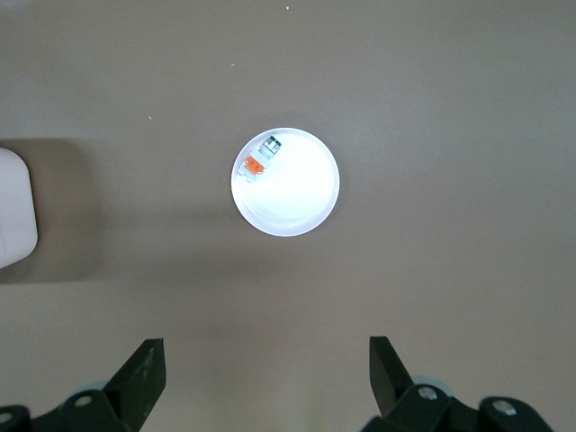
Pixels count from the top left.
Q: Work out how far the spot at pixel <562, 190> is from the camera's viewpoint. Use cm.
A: 60.9 cm
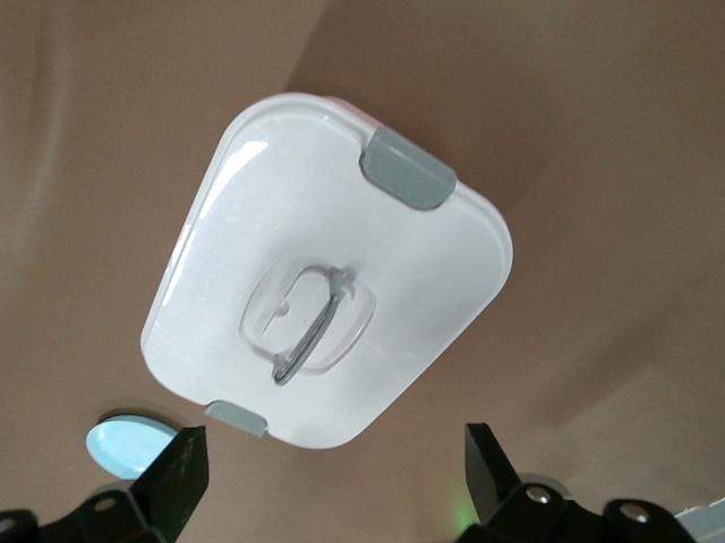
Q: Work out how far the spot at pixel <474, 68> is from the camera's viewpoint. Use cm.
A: 39.7 cm
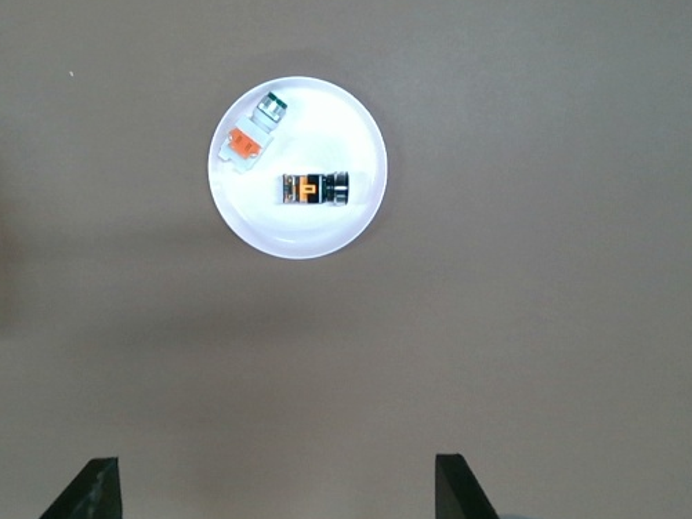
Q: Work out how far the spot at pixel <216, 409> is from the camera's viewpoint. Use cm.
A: 61.5 cm
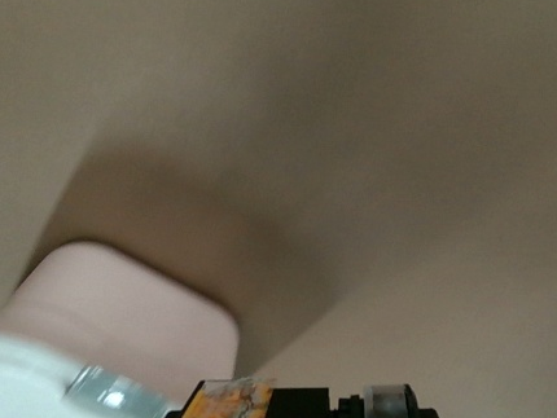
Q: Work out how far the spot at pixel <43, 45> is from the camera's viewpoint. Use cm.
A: 36.7 cm
